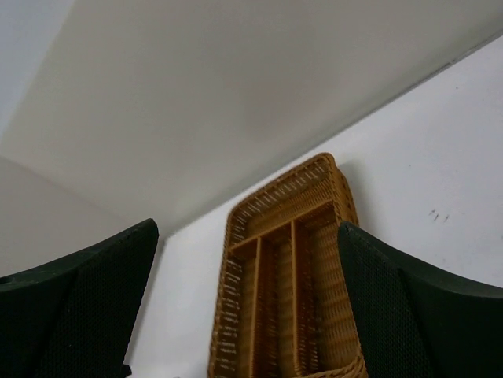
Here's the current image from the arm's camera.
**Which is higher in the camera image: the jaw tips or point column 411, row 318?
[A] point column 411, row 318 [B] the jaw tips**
B

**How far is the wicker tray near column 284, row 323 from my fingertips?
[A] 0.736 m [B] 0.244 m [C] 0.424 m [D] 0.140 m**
C

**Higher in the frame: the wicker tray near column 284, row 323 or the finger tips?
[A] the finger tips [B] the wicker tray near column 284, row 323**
A

